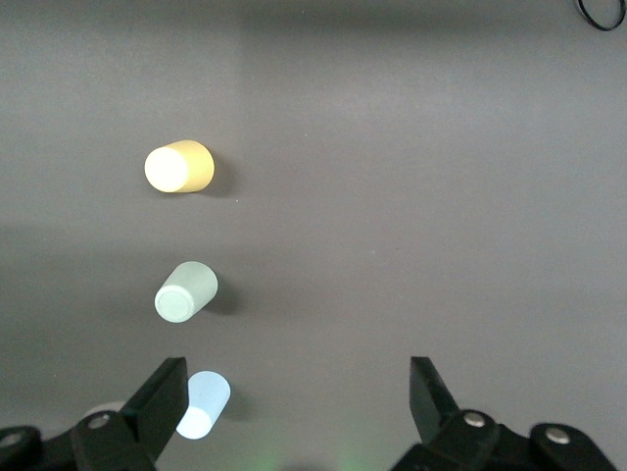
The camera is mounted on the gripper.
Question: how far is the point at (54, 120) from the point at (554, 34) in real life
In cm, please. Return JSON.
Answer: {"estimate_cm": 71.8}

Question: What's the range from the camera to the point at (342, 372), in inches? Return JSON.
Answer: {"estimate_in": 25.3}

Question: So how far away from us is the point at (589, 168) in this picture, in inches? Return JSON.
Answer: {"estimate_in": 22.0}

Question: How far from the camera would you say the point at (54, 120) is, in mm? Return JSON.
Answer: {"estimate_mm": 548}

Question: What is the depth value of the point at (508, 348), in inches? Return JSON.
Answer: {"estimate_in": 24.8}

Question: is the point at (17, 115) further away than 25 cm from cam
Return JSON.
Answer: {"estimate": true}

